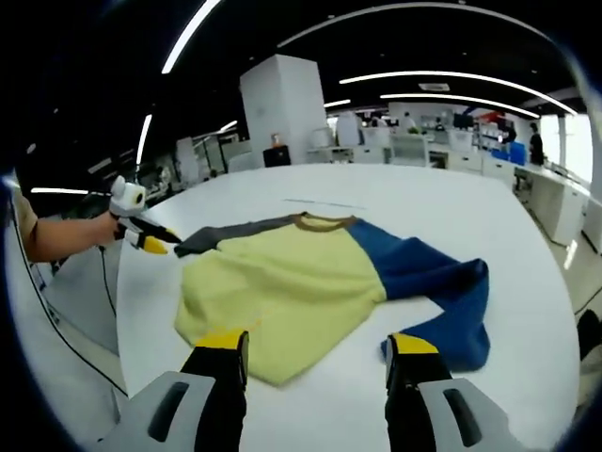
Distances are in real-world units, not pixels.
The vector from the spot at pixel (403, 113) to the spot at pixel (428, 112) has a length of 75.3 centimetres.
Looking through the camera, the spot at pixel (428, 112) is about 405.5 centimetres away.
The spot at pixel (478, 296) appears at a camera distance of 14.5 centimetres.
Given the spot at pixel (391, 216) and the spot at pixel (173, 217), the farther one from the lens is the spot at pixel (173, 217).
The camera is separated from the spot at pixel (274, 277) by 24.3 centimetres.
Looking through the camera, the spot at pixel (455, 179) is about 56.5 centimetres away.
